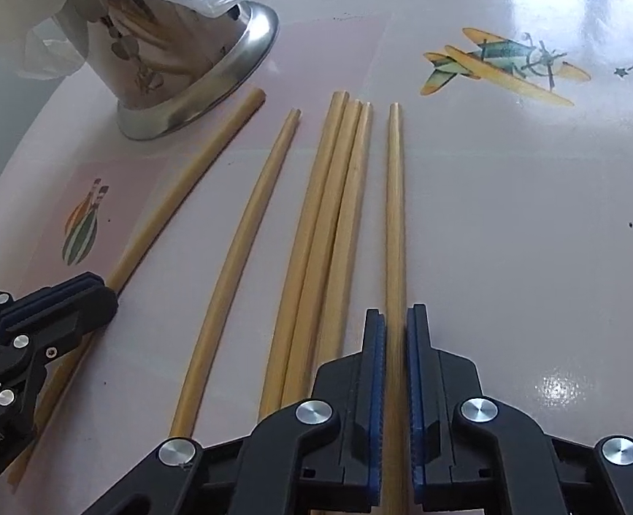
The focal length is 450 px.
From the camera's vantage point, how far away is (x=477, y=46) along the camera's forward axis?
0.172 metres

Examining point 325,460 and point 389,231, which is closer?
point 325,460

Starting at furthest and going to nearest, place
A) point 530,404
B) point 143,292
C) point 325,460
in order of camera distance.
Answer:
point 143,292 > point 530,404 > point 325,460

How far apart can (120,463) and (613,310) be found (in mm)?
179

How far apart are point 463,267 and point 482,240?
0.011m

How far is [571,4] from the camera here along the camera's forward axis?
16.3 centimetres

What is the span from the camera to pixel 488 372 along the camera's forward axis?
0.114m

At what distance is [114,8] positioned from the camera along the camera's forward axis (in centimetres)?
17.5

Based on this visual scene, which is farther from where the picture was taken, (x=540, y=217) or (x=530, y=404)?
(x=540, y=217)

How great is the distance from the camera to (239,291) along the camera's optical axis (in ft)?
0.535

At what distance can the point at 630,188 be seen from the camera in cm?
11.6

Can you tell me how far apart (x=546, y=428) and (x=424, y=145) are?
0.107 metres

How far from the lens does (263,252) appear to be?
167 mm

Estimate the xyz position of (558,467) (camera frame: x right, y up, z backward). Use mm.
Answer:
(41, -39, -65)

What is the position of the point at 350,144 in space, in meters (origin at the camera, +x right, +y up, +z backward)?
(0.013, 0.043, -0.167)

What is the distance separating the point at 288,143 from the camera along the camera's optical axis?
0.186m

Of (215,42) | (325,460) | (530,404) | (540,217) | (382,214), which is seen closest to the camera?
(325,460)

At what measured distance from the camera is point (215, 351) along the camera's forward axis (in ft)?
0.508

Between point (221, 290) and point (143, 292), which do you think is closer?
point (221, 290)

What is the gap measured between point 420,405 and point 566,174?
0.094 metres

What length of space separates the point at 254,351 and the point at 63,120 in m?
0.291

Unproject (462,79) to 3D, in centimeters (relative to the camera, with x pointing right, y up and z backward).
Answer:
(5.8, 7.3, -16.6)
